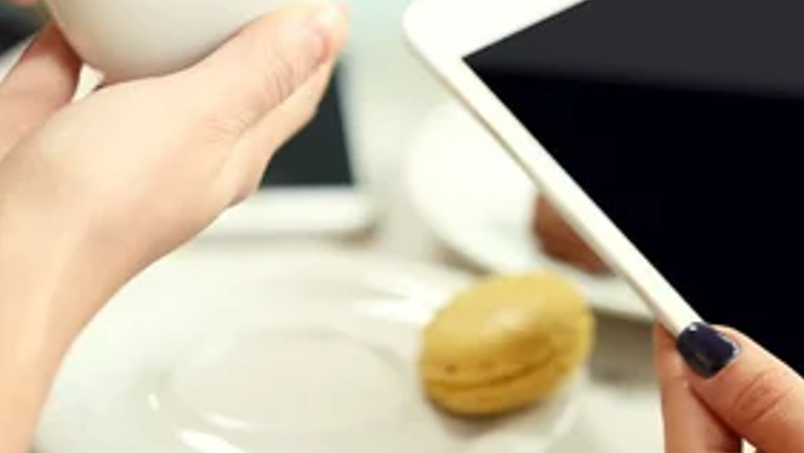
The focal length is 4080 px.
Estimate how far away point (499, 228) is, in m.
1.21
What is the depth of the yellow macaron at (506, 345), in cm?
110.4
